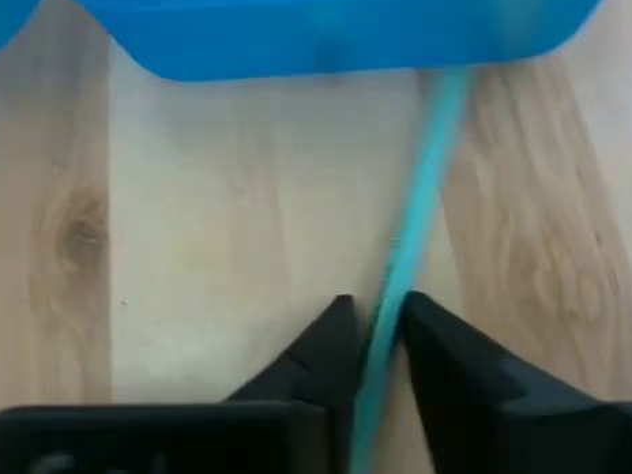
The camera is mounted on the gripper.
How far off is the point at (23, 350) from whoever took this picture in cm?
9.8 cm

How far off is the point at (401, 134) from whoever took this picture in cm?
10.8 cm

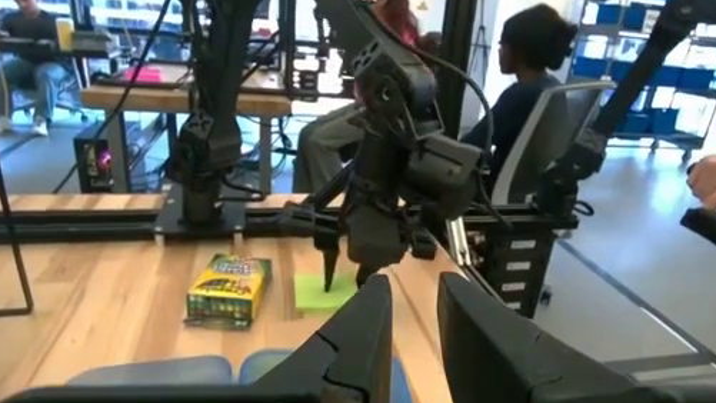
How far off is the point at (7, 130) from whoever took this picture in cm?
362.1 cm

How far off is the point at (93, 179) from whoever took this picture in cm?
229.4 cm

